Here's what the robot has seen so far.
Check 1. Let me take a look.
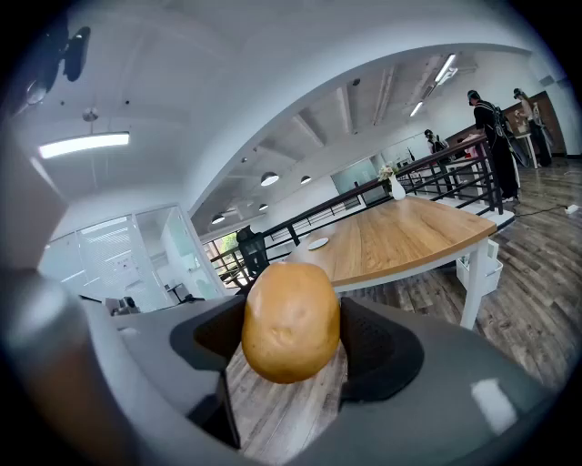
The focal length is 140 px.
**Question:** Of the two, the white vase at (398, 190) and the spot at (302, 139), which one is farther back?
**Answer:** the spot at (302, 139)

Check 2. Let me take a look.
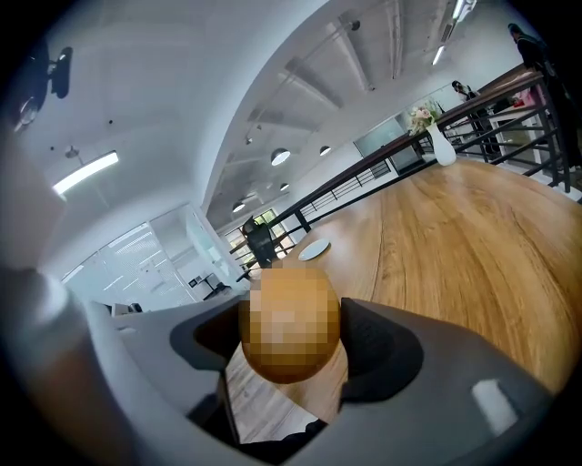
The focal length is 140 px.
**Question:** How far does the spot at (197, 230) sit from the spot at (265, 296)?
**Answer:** ~359 centimetres

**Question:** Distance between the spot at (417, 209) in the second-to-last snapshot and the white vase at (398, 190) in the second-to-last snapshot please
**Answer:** ~41 centimetres

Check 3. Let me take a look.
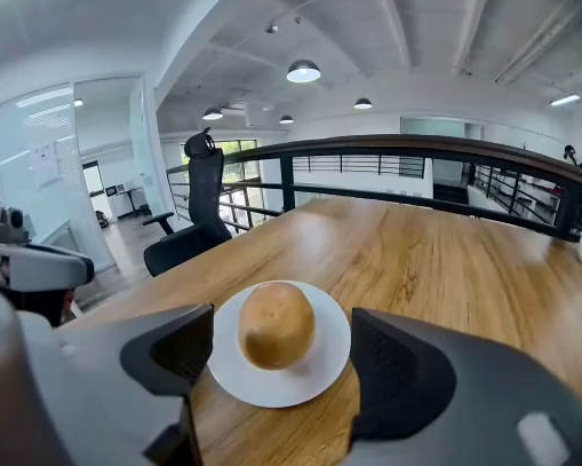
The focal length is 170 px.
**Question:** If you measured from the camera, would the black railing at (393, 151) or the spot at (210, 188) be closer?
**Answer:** the black railing at (393, 151)

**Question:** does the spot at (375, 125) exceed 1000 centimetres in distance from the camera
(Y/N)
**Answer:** N

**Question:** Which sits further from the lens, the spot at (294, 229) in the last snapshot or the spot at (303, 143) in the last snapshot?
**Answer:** the spot at (303, 143) in the last snapshot

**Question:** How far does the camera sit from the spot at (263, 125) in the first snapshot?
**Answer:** ~141 centimetres

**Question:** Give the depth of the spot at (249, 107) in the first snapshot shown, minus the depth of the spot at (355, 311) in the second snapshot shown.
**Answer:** 137 centimetres

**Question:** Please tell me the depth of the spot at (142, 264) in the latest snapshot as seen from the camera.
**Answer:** ~200 centimetres

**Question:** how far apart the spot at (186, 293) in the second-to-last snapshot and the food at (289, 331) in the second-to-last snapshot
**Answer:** ~308 centimetres

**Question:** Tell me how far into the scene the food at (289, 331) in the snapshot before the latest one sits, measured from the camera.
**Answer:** ~7 centimetres

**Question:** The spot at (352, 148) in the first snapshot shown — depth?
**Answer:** ~526 centimetres

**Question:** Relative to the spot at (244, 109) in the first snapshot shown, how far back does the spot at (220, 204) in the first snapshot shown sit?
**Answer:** ~461 centimetres

